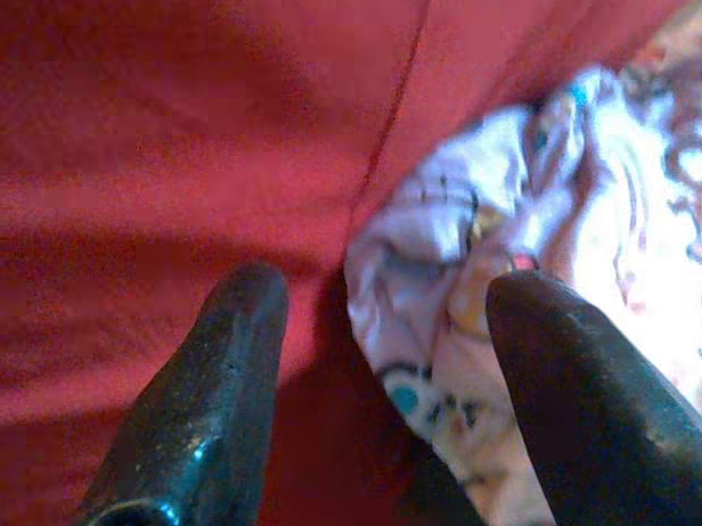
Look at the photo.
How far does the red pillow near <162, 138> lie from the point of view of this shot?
13.6cm.
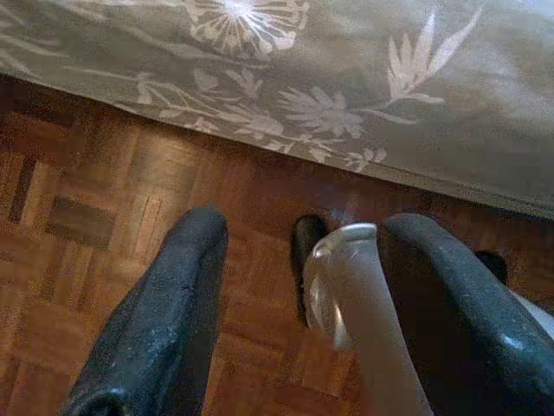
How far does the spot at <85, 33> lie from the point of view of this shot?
26.5cm.
